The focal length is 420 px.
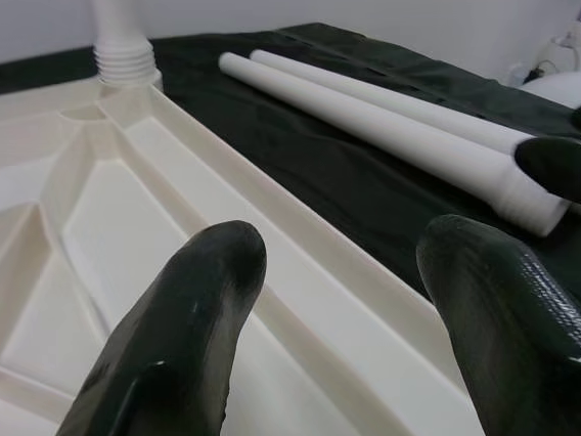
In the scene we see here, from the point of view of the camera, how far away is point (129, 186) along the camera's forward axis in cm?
28.1

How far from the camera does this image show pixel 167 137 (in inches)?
12.90

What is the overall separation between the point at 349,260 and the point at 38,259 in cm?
16.9

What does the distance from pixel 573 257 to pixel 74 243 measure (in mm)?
307

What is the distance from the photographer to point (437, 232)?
94 millimetres

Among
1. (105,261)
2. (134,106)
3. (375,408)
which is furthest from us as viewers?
(134,106)

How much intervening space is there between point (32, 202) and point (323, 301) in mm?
187

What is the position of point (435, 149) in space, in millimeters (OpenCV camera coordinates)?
(113, -54, 315)

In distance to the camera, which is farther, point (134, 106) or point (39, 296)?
point (134, 106)

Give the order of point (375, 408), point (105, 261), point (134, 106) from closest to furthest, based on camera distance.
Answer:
point (375, 408) < point (105, 261) < point (134, 106)

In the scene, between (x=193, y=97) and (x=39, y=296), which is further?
(x=193, y=97)

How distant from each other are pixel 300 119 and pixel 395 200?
142 millimetres

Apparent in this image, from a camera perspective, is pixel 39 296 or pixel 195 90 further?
pixel 195 90

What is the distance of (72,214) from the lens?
0.255 meters

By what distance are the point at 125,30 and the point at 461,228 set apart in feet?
1.090

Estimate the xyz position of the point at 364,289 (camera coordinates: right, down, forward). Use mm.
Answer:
(39, 37, 213)

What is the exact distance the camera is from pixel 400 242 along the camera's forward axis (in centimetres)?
26.0

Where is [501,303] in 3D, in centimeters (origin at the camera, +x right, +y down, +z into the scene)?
(3.4, 1.4, 6.4)

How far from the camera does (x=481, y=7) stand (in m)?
0.845

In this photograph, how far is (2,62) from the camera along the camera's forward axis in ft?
1.365

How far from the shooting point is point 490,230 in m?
0.081

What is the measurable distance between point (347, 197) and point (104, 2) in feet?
0.794

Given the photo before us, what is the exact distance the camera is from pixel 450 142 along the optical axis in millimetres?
310
